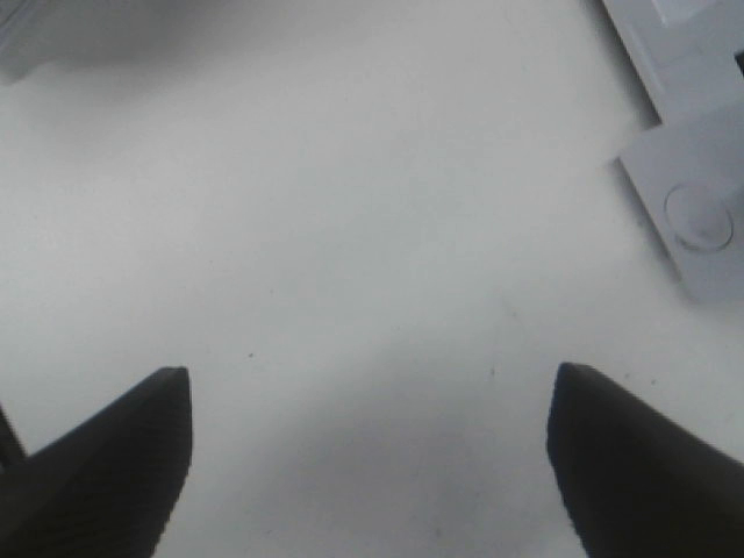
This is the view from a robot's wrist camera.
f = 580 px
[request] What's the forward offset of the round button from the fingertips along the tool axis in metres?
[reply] 0.154m
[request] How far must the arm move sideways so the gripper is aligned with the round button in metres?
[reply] right by 0.154m
